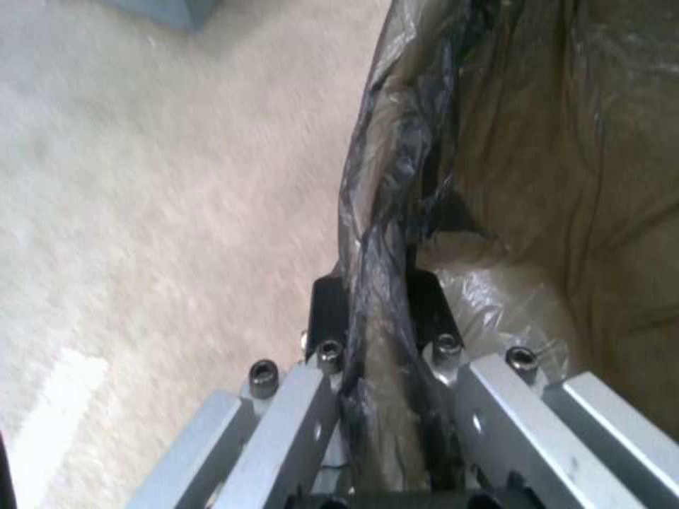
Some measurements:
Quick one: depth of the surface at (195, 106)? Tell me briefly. It's about 448 mm away.
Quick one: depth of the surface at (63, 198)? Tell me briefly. It's about 397 mm away.
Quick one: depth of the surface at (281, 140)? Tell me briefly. It's about 430 mm away.
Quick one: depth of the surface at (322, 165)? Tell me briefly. It's about 416 mm away.
